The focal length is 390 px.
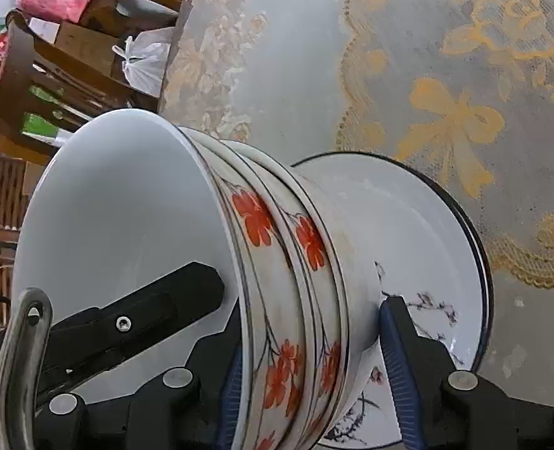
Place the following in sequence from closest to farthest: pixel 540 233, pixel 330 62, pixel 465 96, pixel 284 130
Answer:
pixel 540 233 → pixel 465 96 → pixel 330 62 → pixel 284 130

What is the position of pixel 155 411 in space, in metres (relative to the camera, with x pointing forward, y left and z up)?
(0.070, 0.025, -0.038)

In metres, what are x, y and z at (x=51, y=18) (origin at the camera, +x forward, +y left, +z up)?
(1.336, 1.029, 0.876)

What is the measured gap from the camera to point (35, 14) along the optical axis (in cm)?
129.9

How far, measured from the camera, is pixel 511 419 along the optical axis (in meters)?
0.06

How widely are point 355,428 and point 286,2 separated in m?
0.36

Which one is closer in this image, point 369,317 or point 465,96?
point 369,317

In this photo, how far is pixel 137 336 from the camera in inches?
4.52

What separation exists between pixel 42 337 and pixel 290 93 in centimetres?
28.2

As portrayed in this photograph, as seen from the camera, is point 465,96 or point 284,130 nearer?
point 465,96

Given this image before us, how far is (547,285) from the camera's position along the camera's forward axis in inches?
7.17

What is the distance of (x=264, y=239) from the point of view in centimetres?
8.7

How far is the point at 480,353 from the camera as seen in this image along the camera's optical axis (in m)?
0.17

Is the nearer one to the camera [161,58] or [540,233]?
[540,233]

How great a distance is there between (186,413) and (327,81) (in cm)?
27.4

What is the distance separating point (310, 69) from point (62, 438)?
0.31m

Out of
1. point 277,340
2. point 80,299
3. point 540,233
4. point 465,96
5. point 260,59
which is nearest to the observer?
point 277,340

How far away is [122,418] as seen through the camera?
0.07 meters

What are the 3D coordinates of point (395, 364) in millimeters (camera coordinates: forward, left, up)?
(93, -30, -36)

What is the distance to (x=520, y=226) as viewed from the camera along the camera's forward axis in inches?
7.70

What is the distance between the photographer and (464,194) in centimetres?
22.0

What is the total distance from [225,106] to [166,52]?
122.2 cm

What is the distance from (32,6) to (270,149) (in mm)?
1669
